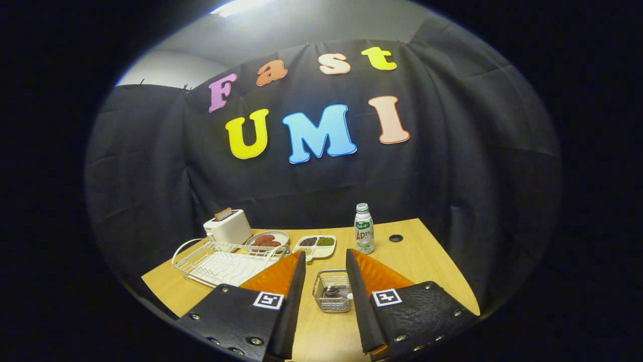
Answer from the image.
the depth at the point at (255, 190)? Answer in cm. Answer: Approx. 87.3 cm.
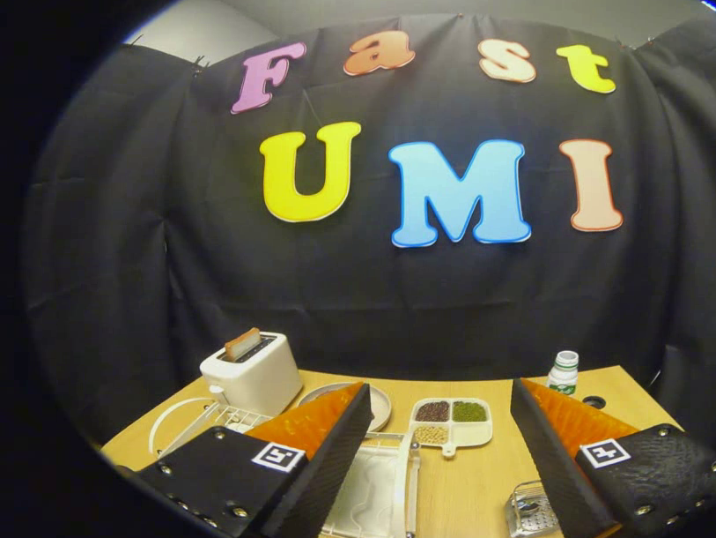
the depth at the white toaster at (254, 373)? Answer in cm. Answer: Approx. 49.3 cm.
